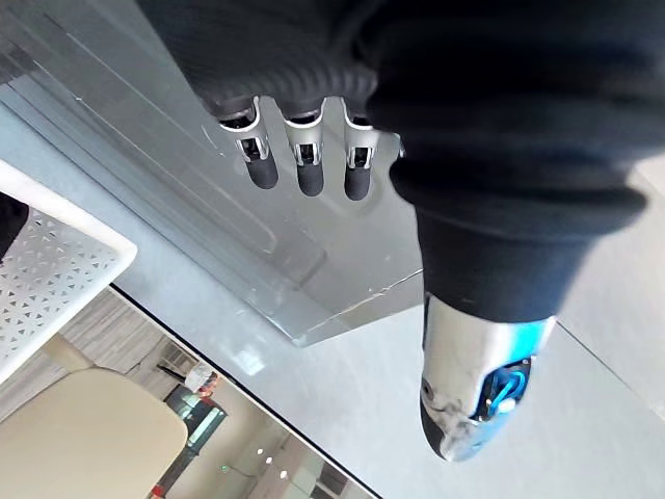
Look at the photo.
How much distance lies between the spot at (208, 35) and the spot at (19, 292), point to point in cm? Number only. 40.2
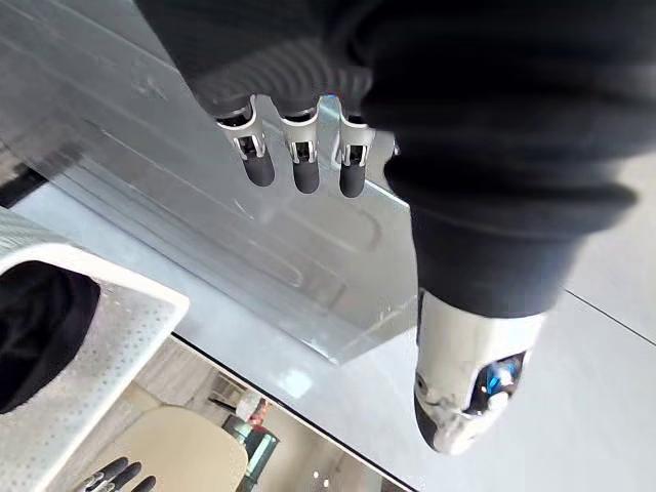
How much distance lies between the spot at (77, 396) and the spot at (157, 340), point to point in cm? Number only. 10.4
